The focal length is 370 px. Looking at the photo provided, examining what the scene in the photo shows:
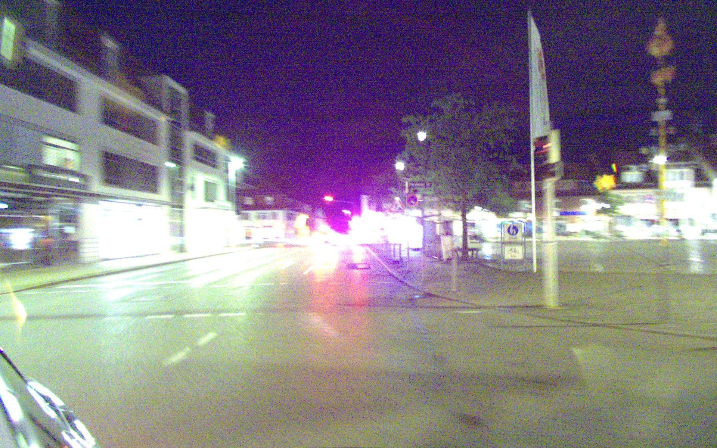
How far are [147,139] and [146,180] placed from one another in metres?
2.84

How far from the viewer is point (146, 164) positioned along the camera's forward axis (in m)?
26.6

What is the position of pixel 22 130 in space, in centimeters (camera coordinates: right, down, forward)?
(-1496, -405, 1686)

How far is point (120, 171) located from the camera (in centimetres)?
2366

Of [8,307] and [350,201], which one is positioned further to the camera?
[350,201]

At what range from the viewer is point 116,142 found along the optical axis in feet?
75.7

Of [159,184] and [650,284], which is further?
[159,184]

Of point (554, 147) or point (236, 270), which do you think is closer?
point (554, 147)

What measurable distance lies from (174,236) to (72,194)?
35.5 feet

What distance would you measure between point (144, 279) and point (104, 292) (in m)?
2.89

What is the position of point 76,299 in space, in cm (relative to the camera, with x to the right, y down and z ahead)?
(-685, 185, 923)

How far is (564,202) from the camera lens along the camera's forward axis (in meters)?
51.5

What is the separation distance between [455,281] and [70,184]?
708 inches

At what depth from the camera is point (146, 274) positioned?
51.1 ft

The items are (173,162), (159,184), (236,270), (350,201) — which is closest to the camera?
(236,270)

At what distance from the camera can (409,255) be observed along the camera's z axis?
20.4 m

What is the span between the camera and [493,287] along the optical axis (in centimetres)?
896

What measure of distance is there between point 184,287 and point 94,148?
1540 centimetres

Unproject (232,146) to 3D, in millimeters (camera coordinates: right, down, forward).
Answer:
(-14206, -8808, 43997)

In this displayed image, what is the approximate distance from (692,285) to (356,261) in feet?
42.5

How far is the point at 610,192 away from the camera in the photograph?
137ft

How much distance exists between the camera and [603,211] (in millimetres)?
42234

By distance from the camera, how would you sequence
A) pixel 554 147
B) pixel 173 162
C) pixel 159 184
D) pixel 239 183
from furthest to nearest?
pixel 239 183 > pixel 173 162 > pixel 159 184 > pixel 554 147
